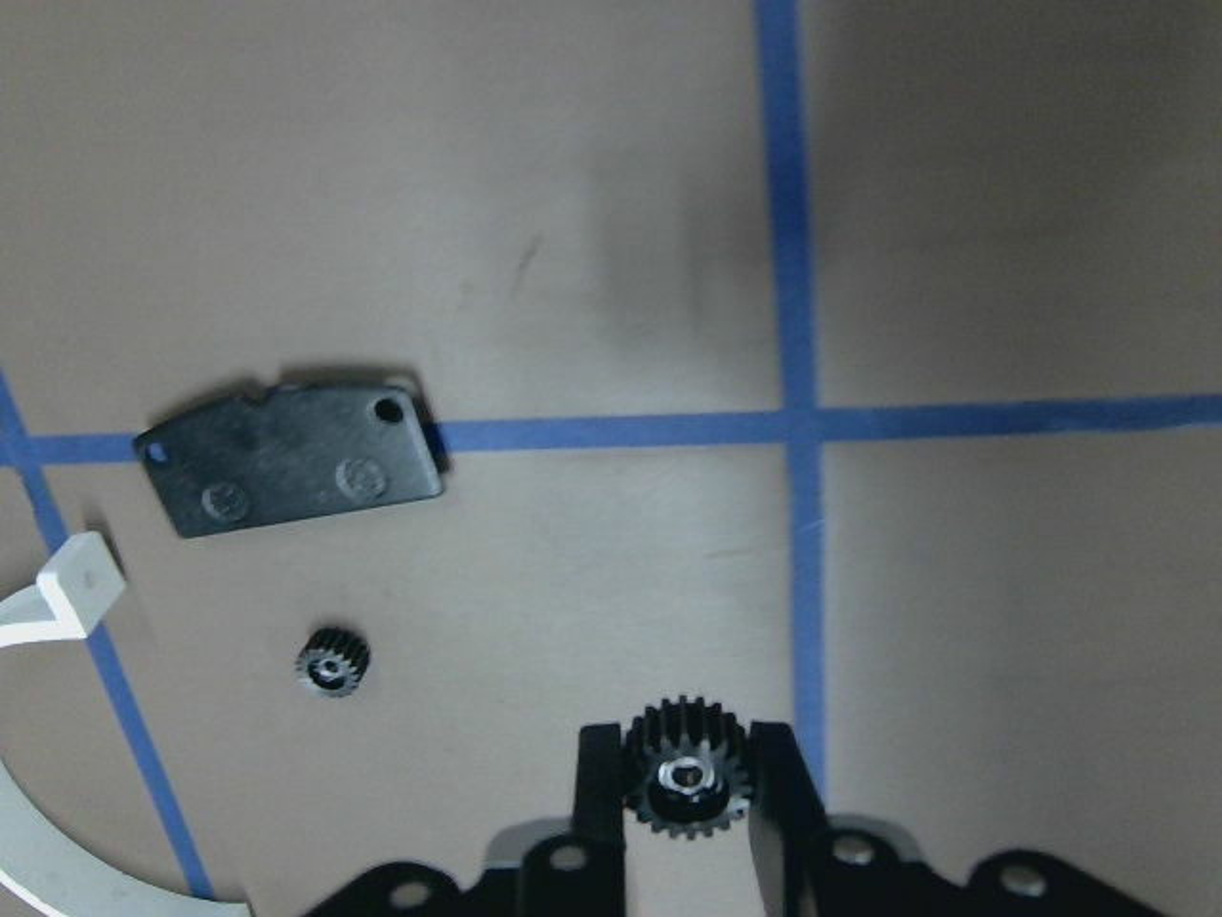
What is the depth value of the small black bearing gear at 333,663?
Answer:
29.4cm.
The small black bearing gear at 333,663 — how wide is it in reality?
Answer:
2.1cm.
